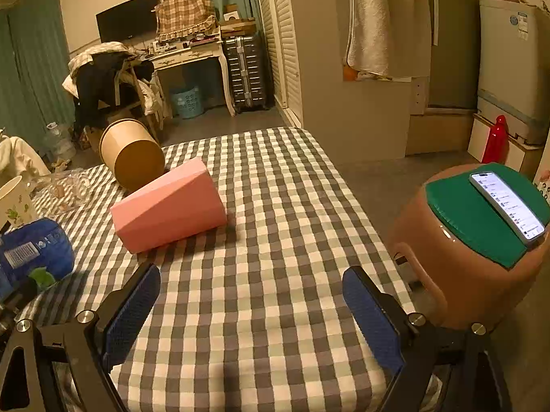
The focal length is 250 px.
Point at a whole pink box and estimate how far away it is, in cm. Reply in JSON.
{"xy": [181, 204], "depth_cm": 19.9}
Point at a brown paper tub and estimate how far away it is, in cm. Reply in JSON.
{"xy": [130, 151], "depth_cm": 27.8}
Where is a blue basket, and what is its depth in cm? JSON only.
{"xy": [188, 106], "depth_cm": 225.3}
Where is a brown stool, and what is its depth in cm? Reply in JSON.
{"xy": [454, 269], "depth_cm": 21.6}
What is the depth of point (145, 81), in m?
1.604
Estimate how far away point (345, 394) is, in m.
0.100
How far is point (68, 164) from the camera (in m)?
2.006
